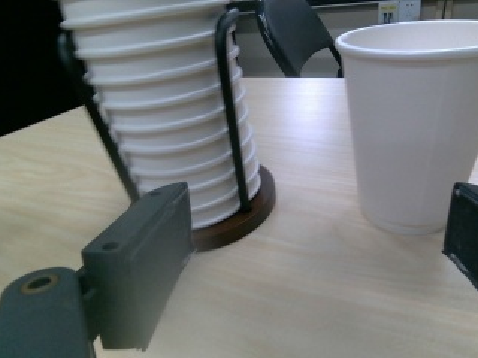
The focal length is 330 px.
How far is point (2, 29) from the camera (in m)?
0.895
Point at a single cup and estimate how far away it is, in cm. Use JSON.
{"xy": [427, 118], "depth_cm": 14.8}
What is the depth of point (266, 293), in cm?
16.9
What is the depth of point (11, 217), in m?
0.260
